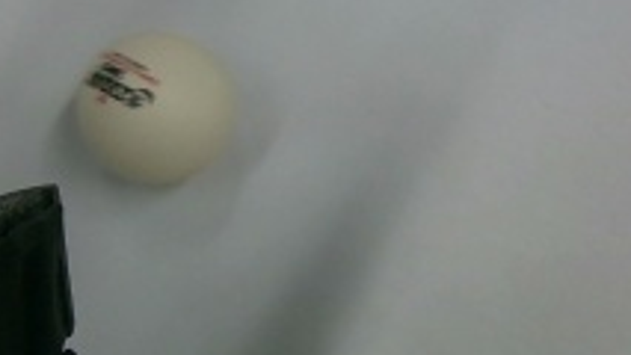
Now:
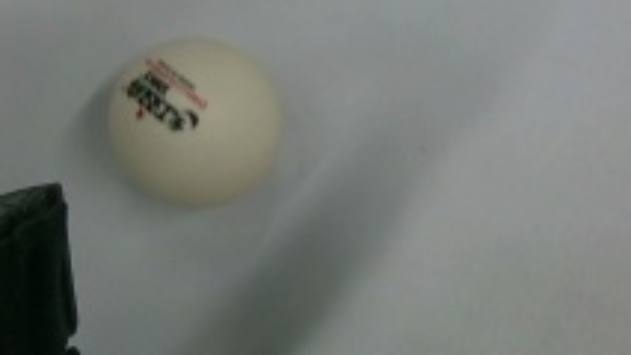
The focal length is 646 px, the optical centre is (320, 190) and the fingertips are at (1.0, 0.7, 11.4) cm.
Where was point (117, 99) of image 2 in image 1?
[81, 90]
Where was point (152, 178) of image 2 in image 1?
[114, 156]
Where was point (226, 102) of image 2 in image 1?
[179, 82]
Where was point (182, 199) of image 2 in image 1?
[143, 175]
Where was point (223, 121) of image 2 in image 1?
[176, 98]
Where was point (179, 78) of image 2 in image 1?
[132, 63]
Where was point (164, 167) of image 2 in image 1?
[124, 143]
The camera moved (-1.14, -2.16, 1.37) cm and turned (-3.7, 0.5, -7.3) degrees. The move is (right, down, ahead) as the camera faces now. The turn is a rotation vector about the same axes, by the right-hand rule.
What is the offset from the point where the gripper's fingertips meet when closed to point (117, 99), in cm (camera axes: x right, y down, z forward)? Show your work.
Match in image 1: (81, 90)
Lens distortion: small
With the camera's turn undone = (81, 90) rotated by (3.7, -0.5, 7.3) degrees = (89, 16)
Disparity in y = 16 - 99 = -83 px
Pixels from centre = 16 - 190 = -174 px
Depth = (focal length × move down - pixels from centre × move ahead) / disparity = (646 × (-2.16) - (-174) × 1.37) / (-83) = (-1395.36 - (-238.38)) / (-83) = -1156.98 / (-83) = 13.9 cm
Right of the camera = (x - centre x) × depth / focal length = (117 - 320) × 13.9 / 646 = -4.4 cm
Down from the camera = (y - centre y) × depth / focal length = (99 - 190) × 13.9 / 646 = -2.0 cm
From the fingertips = (right, down, depth) - fingertips = (-4.4, -2.0, 13.9) - (1.0, 0.7, 11.4) = (-5.4, -2.7, 2.5) cm
Between the fingers? no
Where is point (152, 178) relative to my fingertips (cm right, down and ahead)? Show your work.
Match in image 1: (114, 156)
Lens distortion: small
With the camera's turn undone = (114, 156) rotated by (3.7, -0.5, 7.3) degrees = (115, 87)
Disparity in y = 87 - 178 = -91 px
Pixels from centre = 87 - 190 = -103 px
Depth = (focal length × move down - pixels from centre × move ahead) / disparity = (646 × (-2.16) - (-103) × 1.37) / (-91) = (-1395.36 - (-141.11)) / (-91) = -1254.25 / (-91) = 13.8 cm
Right of the camera = (x - centre x) × depth / focal length = (152 - 320) × 13.8 / 646 = -3.6 cm
Down from the camera = (y - centre y) × depth / focal length = (178 - 190) × 13.8 / 646 = -0.3 cm
From the fingertips = (right, down, depth) - fingertips = (-3.6, -0.3, 13.8) - (1.0, 0.7, 11.4) = (-4.6, -1.0, 2.4) cm
Between the fingers? no
